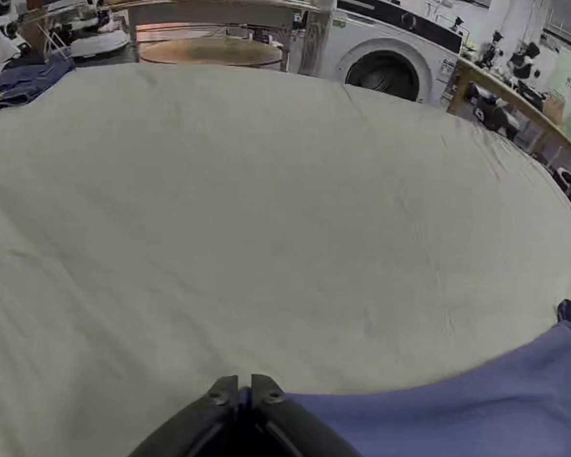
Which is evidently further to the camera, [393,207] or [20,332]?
[393,207]

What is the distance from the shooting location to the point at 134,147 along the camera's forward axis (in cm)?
30.0

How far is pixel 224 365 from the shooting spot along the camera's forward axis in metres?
0.161

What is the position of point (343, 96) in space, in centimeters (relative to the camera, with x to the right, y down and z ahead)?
(13.9, -29.9, 58.1)

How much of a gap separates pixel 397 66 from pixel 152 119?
1.091m

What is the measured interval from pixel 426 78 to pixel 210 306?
130.3 centimetres

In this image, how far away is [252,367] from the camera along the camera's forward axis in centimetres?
16.5

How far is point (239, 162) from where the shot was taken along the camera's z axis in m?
0.313

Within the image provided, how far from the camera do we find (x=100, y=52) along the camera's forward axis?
226.7 centimetres

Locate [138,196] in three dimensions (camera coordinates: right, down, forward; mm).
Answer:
(-142, -34, 244)

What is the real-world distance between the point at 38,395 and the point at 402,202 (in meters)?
0.406

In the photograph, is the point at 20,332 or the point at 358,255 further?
the point at 358,255

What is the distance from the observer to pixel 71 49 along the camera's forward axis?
215.5 cm

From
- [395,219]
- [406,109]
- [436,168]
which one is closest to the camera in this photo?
[395,219]

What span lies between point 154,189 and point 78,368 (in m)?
0.183

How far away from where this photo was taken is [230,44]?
1.353 metres

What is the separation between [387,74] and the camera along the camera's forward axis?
105.5cm

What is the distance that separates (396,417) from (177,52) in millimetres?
1556

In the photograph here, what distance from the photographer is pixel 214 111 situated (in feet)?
1.312

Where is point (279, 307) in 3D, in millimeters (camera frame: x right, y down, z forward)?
(-3, 58, 200)

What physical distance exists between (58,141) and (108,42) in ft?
10.922

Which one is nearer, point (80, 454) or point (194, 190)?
point (80, 454)

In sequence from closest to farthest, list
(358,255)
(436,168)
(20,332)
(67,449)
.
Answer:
(67,449)
(20,332)
(358,255)
(436,168)
